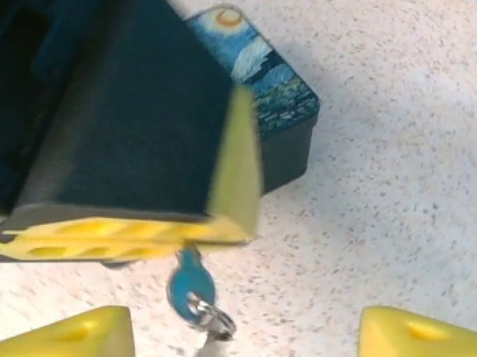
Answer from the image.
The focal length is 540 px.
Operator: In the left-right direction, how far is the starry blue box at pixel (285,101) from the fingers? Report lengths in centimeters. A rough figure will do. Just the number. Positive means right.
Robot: 3
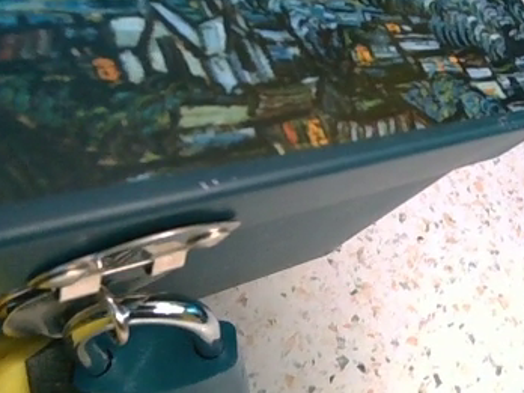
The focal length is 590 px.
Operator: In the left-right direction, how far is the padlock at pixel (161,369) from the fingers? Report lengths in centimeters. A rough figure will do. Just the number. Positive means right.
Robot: -2
